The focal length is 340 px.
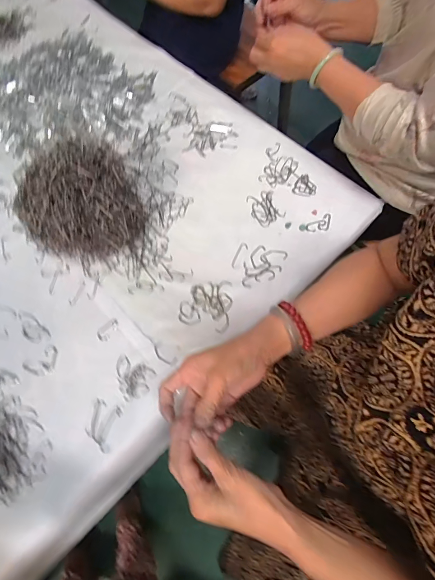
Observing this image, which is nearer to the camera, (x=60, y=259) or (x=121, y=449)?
(x=121, y=449)

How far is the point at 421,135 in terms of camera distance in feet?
1.433

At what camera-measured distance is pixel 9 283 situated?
0.567m

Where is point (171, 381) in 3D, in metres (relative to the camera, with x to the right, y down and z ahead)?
(-0.051, 0.101, 0.374)

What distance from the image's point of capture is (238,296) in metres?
0.534

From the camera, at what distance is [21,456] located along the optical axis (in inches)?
18.31

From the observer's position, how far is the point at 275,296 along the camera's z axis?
0.532 m

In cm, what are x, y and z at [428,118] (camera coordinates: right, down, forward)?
(26.6, -21.7, 42.8)

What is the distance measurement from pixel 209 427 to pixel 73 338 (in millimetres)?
290

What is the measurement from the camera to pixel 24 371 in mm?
508

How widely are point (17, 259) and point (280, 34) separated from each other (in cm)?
56.9

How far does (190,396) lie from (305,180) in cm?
44.0

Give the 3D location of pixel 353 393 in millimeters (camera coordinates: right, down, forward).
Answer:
(170, 130, 424)

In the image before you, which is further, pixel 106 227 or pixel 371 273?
pixel 106 227

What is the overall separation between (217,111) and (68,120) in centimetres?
29.9

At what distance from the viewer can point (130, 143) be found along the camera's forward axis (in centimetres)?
67.1

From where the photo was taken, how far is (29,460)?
46.3 cm

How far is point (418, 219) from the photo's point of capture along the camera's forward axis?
0.324 meters

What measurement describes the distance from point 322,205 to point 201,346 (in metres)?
0.321

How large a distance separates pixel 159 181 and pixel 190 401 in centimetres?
42.2

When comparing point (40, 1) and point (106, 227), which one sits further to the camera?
point (40, 1)

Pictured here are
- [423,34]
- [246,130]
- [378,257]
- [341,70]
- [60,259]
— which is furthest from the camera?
[246,130]

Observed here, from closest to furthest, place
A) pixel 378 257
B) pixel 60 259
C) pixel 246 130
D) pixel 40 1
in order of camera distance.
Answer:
pixel 378 257, pixel 60 259, pixel 246 130, pixel 40 1
